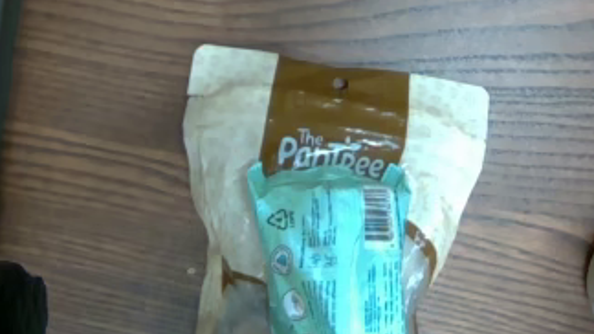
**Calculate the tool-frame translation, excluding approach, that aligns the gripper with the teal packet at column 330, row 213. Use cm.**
The alignment correction needed for the teal packet at column 330, row 213 in the tool frame is 0.4 centimeters to the right and 9.5 centimeters down.

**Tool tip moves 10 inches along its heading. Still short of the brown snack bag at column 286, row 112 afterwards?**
no

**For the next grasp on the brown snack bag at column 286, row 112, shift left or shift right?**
Left for the brown snack bag at column 286, row 112.

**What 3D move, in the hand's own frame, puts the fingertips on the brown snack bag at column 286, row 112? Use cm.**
It's 1.7 centimeters to the left, 6.8 centimeters down and 18.6 centimeters forward.

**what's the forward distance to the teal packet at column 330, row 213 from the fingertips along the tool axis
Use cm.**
Close to 14.3 centimeters.

